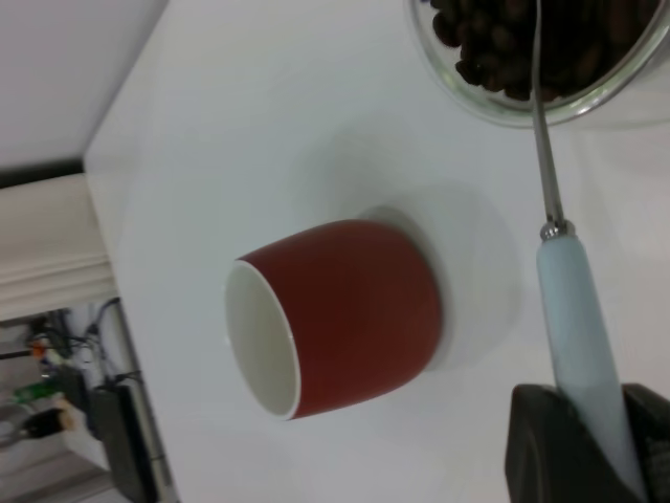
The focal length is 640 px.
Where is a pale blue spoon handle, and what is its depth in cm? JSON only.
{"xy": [584, 371], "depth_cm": 11.5}
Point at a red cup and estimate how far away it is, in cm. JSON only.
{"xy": [333, 311], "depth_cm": 28.4}
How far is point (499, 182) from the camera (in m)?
0.27
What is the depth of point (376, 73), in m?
0.33
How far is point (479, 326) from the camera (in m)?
0.30
